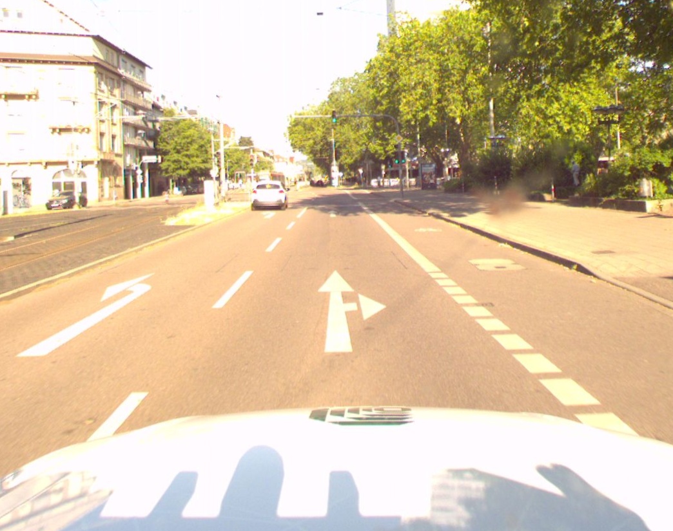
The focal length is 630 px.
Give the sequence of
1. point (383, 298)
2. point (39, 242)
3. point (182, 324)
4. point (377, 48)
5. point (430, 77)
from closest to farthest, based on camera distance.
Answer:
point (182, 324) → point (383, 298) → point (39, 242) → point (430, 77) → point (377, 48)

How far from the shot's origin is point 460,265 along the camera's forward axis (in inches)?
454

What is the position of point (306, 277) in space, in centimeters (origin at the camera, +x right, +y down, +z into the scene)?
(-47, 16, 1041)

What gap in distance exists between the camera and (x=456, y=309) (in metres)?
7.56

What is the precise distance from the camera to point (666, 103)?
6784 centimetres

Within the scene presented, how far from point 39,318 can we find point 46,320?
261mm

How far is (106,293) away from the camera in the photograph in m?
9.31

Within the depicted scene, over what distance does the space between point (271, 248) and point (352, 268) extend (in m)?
4.14

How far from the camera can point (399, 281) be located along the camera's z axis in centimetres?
971

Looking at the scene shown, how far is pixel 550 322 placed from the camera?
684 centimetres

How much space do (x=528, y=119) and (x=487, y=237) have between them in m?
51.4

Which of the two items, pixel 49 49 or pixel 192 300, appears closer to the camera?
pixel 192 300

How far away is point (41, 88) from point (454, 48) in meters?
44.5

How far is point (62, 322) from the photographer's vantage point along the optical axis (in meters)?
7.45

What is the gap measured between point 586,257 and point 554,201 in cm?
1655

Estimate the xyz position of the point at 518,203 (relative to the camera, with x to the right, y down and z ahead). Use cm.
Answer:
(827, -281, 2796)

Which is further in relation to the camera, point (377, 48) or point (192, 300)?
point (377, 48)

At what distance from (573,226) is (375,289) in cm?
922

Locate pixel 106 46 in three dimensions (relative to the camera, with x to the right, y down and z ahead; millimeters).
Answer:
(-27056, -25576, 71556)

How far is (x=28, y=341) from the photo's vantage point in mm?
6486

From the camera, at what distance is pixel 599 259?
10749mm

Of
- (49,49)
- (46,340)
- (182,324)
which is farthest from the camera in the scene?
(49,49)

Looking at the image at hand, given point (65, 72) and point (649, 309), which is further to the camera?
point (65, 72)
